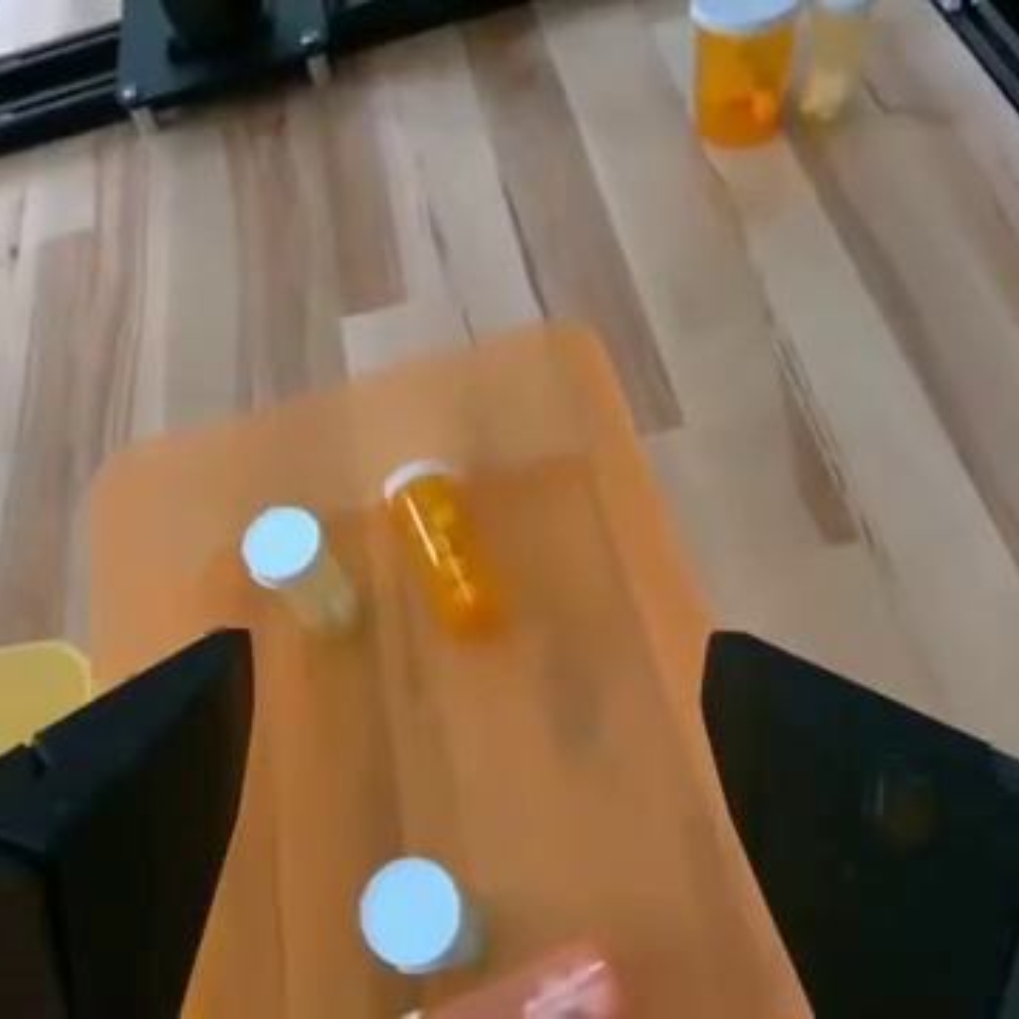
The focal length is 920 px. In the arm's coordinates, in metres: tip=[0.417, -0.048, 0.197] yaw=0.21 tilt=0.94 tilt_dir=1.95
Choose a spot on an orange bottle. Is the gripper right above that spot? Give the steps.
Orange bottle: at (417, 491)
Where the gripper would land: (607, 934)
Offset right in the picture ≈ -0.053 m
Offset up in the picture ≈ 0.156 m
Picture right, in the arm's axes = (cos(yaw), sin(yaw)) = (cos(0.21), sin(0.21)) = (0.978, 0.208)
Picture up, in the arm's axes = (-sin(yaw), cos(yaw)) = (-0.208, 0.978)
Move = offset right × picture right + offset up × picture up = -0.053 × (0.978, 0.208) + 0.156 × (-0.208, 0.978) = (-0.084, 0.142) m
Goal = tip + move = (0.417, -0.048) + (-0.084, 0.142) = (0.333, 0.094) m
Length of the move = √((-0.084)² + 0.142²) = 0.165 m
Lined up (within 0.02 m)? 0.165 ≥ 0.02, so no
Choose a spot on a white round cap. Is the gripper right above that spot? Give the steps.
White round cap: at (284, 527)
Where the gripper would land: (607, 934)
Offset right in the picture ≈ -0.088 m
Offset up in the picture ≈ 0.118 m
Picture right, in the arm's axes = (cos(yaw), sin(yaw)) = (cos(0.21), sin(0.21)) = (0.978, 0.208)
Picture up, in the arm's axes = (-sin(yaw), cos(yaw)) = (-0.208, 0.978)
Move = offset right × picture right + offset up × picture up = -0.088 × (0.978, 0.208) + 0.118 × (-0.208, 0.978) = (-0.111, 0.097) m
Goal = tip + move = (0.417, -0.048) + (-0.111, 0.097) = (0.306, 0.049) m
Length of the move = √((-0.111)² + 0.097²) = 0.147 m
Lined up (within 0.02 m)? 0.147 ≥ 0.02, so no
